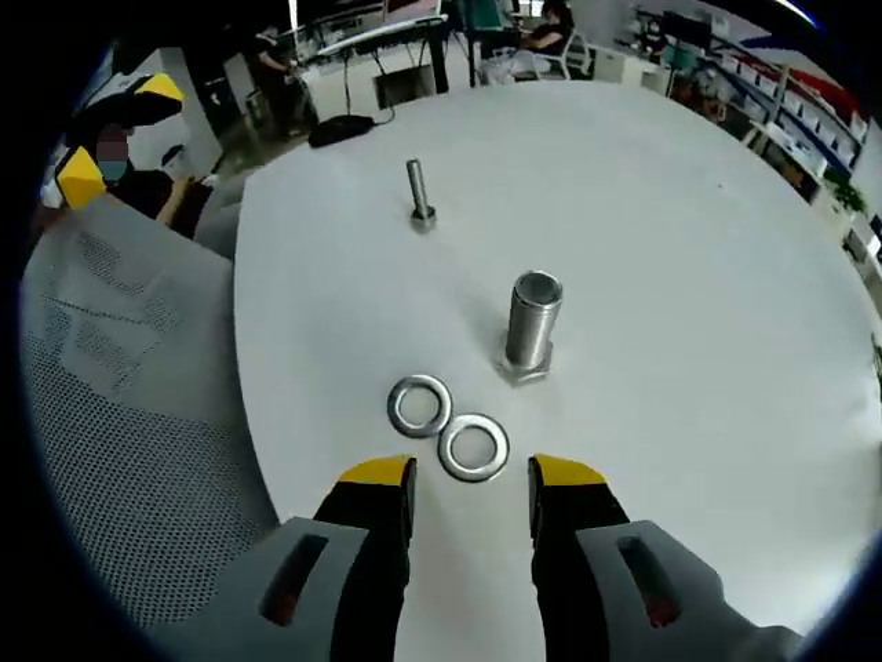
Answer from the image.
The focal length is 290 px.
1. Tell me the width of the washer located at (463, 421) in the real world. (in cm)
3.5
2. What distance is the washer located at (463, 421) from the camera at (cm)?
14.5
